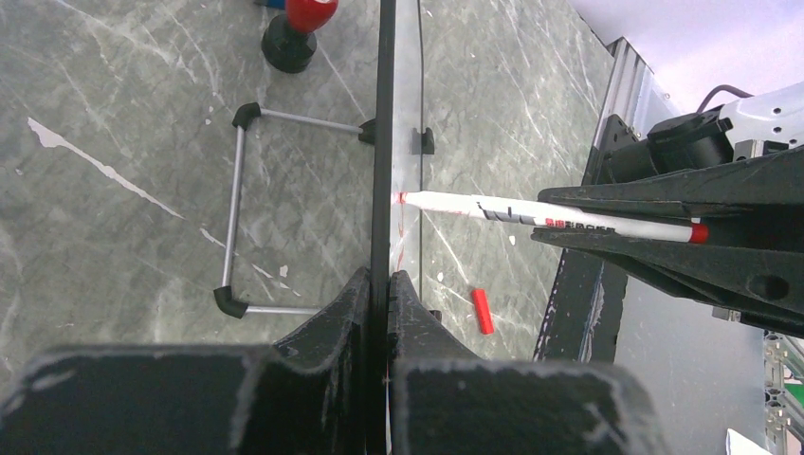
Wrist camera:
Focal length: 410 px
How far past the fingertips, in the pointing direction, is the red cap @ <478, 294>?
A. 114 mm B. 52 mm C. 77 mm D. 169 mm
A.

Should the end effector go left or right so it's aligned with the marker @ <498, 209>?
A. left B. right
B.

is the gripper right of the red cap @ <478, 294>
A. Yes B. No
B.

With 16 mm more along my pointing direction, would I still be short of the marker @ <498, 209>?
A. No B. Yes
B.

